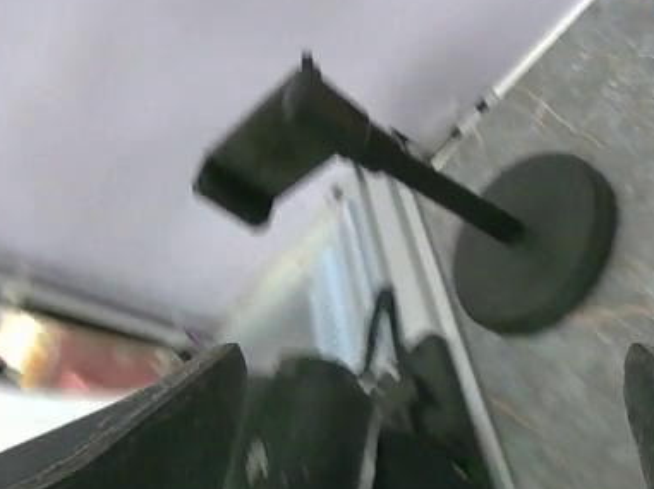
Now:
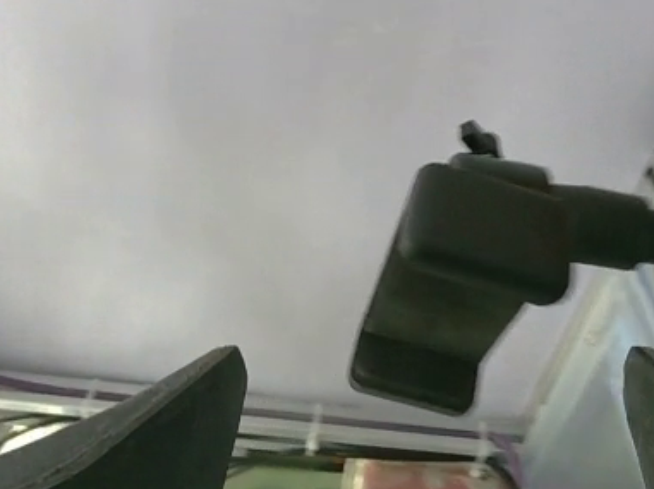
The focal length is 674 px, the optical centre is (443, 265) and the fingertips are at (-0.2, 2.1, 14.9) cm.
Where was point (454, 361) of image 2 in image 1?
[259, 193]
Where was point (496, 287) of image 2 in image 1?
[316, 147]
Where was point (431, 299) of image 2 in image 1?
[266, 148]
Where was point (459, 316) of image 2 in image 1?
[278, 163]
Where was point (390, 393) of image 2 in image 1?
[219, 204]
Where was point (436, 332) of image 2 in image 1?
[259, 171]
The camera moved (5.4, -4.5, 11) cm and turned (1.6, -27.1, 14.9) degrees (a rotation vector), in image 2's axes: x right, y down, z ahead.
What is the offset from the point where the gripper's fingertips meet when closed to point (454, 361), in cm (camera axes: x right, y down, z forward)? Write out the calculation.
In image 1: (259, 193)
Lens distortion: small
Corrected for the turn = (259, 193) rotated by (-1.6, 27.1, -14.9) degrees = (571, 221)
Shift in y = 221 - 361 = -140 px
Pixels from centre = 221 - 265 = -44 px
Depth = (focal length · move down - pixels from centre · move ahead) / shift = (674 · (-4.5) - (-44) · 11) / (-140) = (-3033 - (-484)) / (-140) = -2549 / (-140) = 18.2 cm
Right of the camera = (x - centre x) · depth / focal length = (454 - 443) · 18.2 / 674 = 0.3 cm
Down from the camera = (y - centre y) · depth / focal length = (361 - 265) · 18.2 / 674 = 2.6 cm
Offset = (right, down, depth) - fingertips = (0.3, 2.6, 18.2) - (-0.2, 2.1, 14.9) = (0.5, 0.5, 3.3) cm
Between the fingers? no
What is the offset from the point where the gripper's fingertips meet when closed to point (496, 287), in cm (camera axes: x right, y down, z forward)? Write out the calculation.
In image 1: (316, 147)
Lens distortion: small
Corrected for the turn = (316, 147) rotated by (-1.6, 27.1, -14.9) degrees = (613, 160)
Shift in y = 160 - 287 = -127 px
Pixels from centre = 160 - 265 = -105 px
Depth = (focal length · move down - pixels from centre · move ahead) / shift = (674 · (-4.5) - (-105) · 11) / (-127) = (-3033 - (-1155)) / (-127) = -1878 / (-127) = 14.8 cm
Right of the camera = (x - centre x) · depth / focal length = (496 - 443) · 14.8 / 674 = 1.2 cm
Down from the camera = (y - centre y) · depth / focal length = (287 - 265) · 14.8 / 674 = 0.5 cm
Offset = (right, down, depth) - fingertips = (1.2, 0.5, 14.8) - (-0.2, 2.1, 14.9) = (1.4, -1.6, -0.1) cm
Between the fingers? maybe
